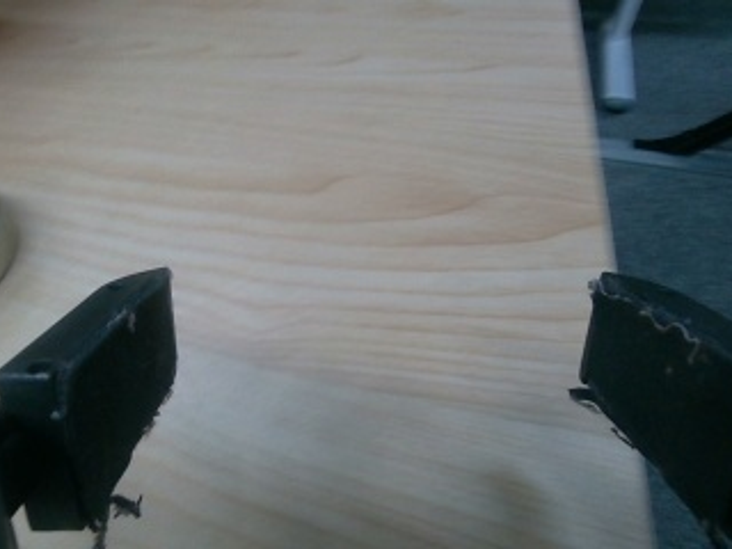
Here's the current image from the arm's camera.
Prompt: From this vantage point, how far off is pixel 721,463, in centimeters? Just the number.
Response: 6.8

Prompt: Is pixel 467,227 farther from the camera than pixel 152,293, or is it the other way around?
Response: pixel 467,227

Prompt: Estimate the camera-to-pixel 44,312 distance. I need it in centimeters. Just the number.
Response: 14.6

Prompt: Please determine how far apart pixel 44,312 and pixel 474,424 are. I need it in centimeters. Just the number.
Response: 13.0

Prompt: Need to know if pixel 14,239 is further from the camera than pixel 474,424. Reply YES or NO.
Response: YES

